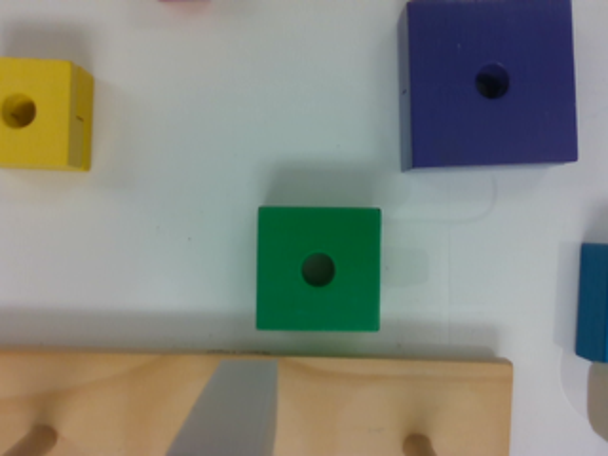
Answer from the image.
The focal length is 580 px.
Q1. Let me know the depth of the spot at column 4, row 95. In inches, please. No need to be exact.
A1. Roughly 11in.

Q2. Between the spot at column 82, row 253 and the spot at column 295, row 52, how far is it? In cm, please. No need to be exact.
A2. Looks like 15cm.

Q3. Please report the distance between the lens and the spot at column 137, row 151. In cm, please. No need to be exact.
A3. Roughly 30cm.

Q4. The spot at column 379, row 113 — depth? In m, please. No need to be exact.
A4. Maybe 0.30m.

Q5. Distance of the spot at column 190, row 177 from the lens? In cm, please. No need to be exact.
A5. The camera is 30cm from the spot at column 190, row 177.

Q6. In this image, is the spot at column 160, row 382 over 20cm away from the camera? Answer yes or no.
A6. yes

